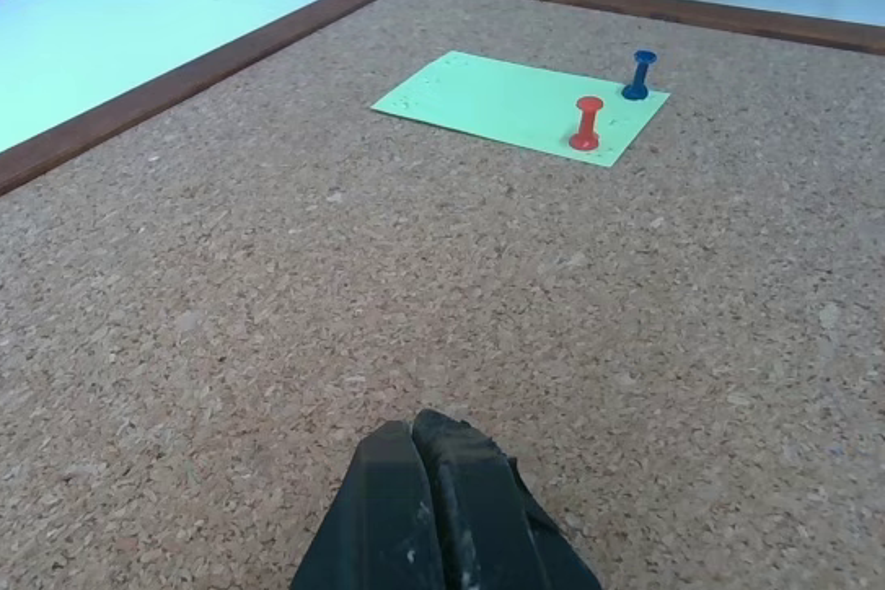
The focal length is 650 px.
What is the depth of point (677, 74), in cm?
20.2
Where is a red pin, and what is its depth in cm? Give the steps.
Location: (587, 124)
Edges: (583, 150), (588, 97)
Span in pixels = sqrt((588 - 583)^2 + (150 - 97)^2) = 53 px
Real span: about 1.3 cm
Depth = focal length * real span / span in pixels = 650 * 1.3 / 53 = 15.9 cm
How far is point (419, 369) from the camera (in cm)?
12.2
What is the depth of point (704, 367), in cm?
11.9
